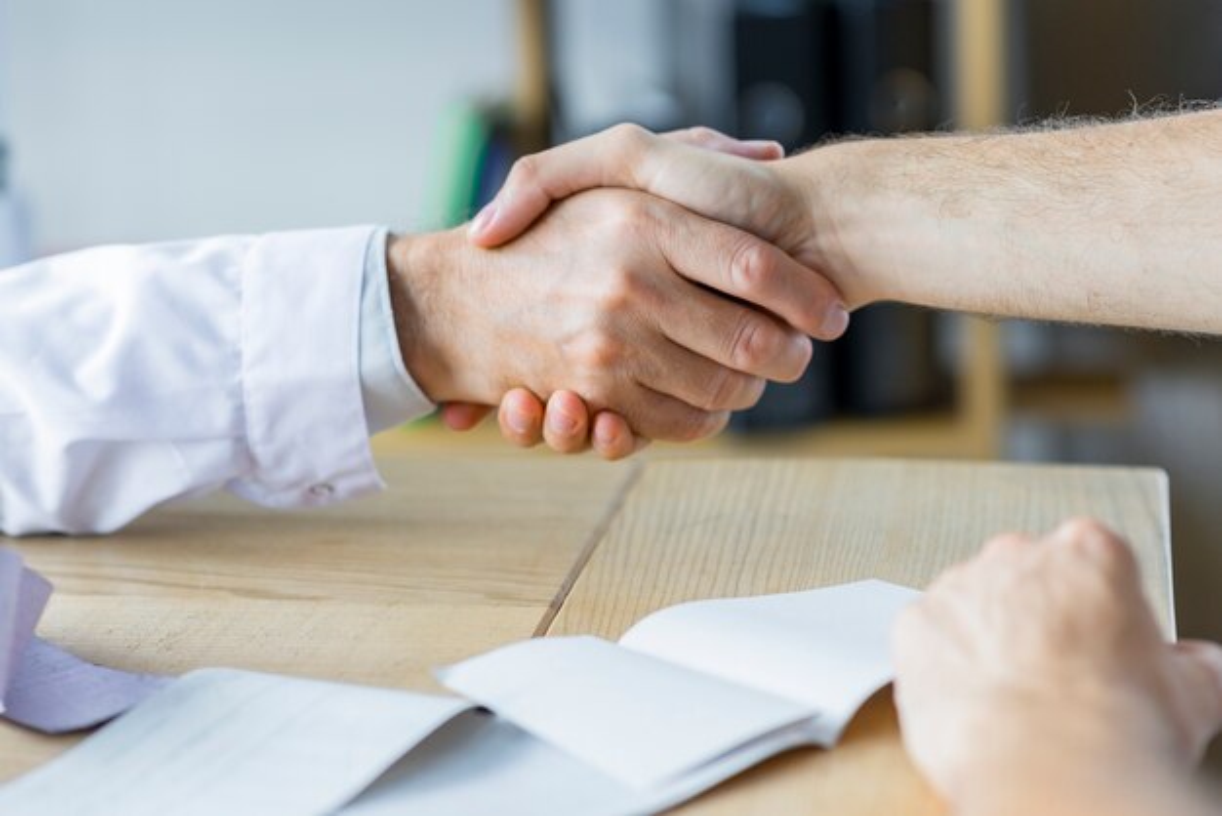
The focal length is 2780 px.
The distance from the camera to the surface at (623, 432) comes out to 120 centimeters.
The distance from the camera to the white cuff @ (305, 369) comes out to 112 centimeters.
From the look of it, the surface at (397, 557) is 106 centimeters from the camera.
